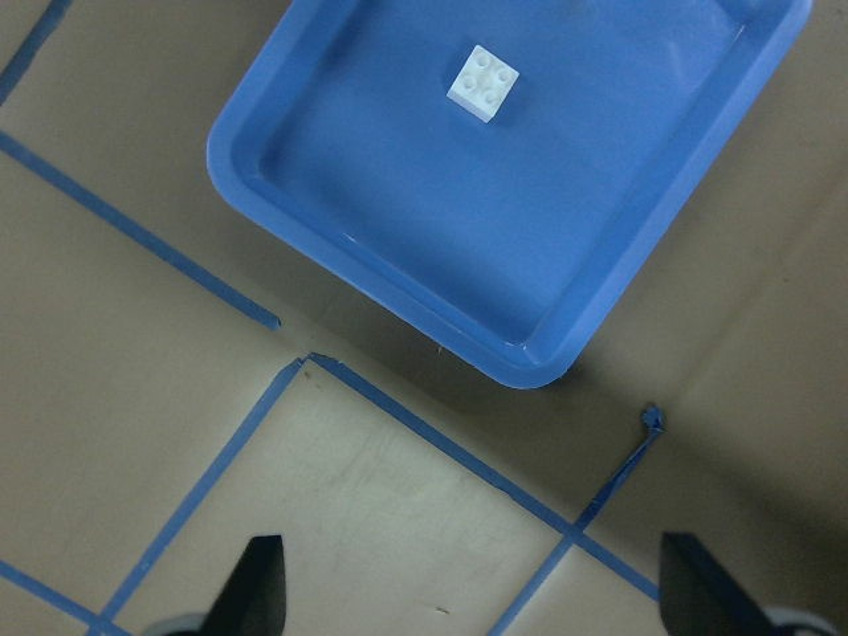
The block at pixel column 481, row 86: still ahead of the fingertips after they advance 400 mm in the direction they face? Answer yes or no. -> No.
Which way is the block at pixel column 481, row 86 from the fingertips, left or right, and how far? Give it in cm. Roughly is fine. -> Right by 2 cm.
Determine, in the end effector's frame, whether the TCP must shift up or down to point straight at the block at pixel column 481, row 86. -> Up.
